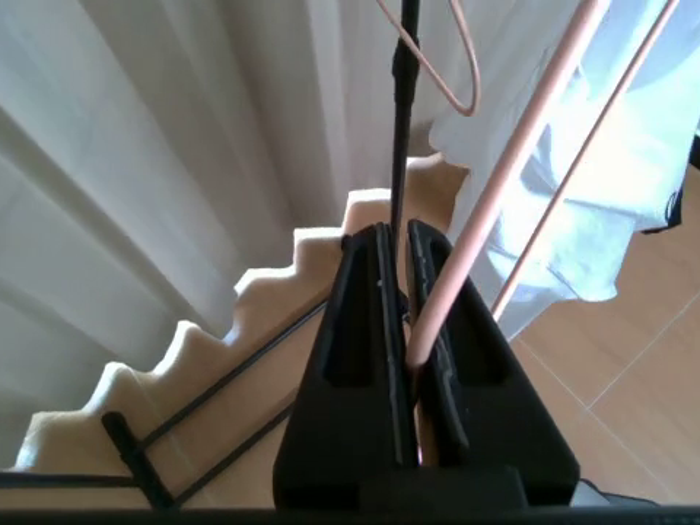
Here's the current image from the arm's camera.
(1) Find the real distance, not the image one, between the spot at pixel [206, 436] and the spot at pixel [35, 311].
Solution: 520 mm
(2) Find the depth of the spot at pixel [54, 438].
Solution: 1180 mm
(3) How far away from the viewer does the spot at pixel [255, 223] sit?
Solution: 1104 mm
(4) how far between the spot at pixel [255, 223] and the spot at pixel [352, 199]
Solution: 329 mm
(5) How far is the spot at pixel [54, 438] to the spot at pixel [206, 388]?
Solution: 384 mm
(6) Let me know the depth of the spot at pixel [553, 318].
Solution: 1251 mm
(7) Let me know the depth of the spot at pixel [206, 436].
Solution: 1163 mm
